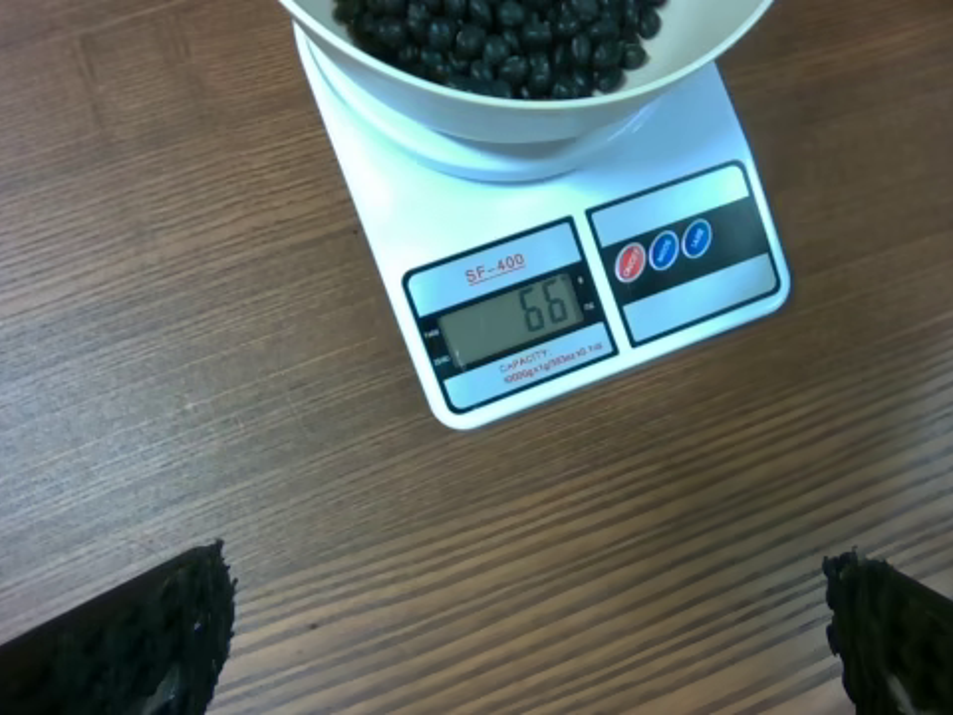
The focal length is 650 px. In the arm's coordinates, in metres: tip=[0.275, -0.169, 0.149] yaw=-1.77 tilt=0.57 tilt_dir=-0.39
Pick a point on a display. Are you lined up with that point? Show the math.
Display: pixel (533, 310)
Going straight down, the gripper lands at: (493, 484)
Offset right in the image ≈ 0.013 m
Offset up in the image ≈ 0.066 m
Image right, in the arm's axes = (cos(yaw), sin(yaw)) = (cos(-1.77), sin(-1.77)) = (-0.198, -0.980)
Image up, in the arm's axes = (-sin(yaw), cos(yaw)) = (0.980, -0.198)
Move = offset right × image right + offset up × image up = 0.013 × (-0.198, -0.980) + 0.066 × (0.980, -0.198) = (0.062, -0.026) m
Target = tip + move = (0.275, -0.169) + (0.062, -0.026) = (0.337, -0.195) m
Distance to move = √(0.062² + (-0.026)²) = 0.067 m
Lined up (within 0.02 m)? 0.067 ≥ 0.02, so no
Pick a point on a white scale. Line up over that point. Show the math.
White scale: pixel (576, 255)
Going straight down, the gripper lands at: (493, 484)
Offset right in the image ≈ 0.029 m
Offset up in the image ≈ 0.088 m
Image right, in the arm's axes = (cos(yaw), sin(yaw)) = (cos(-1.77), sin(-1.77)) = (-0.198, -0.980)
Image up, in the arm's axes = (-sin(yaw), cos(yaw)) = (0.980, -0.198)
Move = offset right × image right + offset up × image up = 0.029 × (-0.198, -0.980) + 0.088 × (0.980, -0.198) = (0.080, -0.046) m
Target = tip + move = (0.275, -0.169) + (0.080, -0.046) = (0.355, -0.215) m
Distance to move = √(0.080² + (-0.046)²) = 0.092 m
Lined up already (within 0.02 m)? 0.092 ≥ 0.02, so no
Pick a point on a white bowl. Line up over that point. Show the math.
White bowl: pixel (475, 116)
Going straight down, the gripper lands at: (493, 484)
Offset right in the image ≈ -0.010 m
Offset up in the image ≈ 0.105 m
Image right, in the arm's axes = (cos(yaw), sin(yaw)) = (cos(-1.77), sin(-1.77)) = (-0.198, -0.980)
Image up, in the arm's axes = (-sin(yaw), cos(yaw)) = (0.980, -0.198)
Move = offset right × image right + offset up × image up = -0.010 × (-0.198, -0.980) + 0.105 × (0.980, -0.198) = (0.105, -0.011) m
Target = tip + move = (0.275, -0.169) + (0.105, -0.011) = (0.380, -0.180) m
Distance to move = √(0.105² + (-0.011)²) = 0.106 m
Lined up already (within 0.02 m)? 0.106 ≥ 0.02, so no
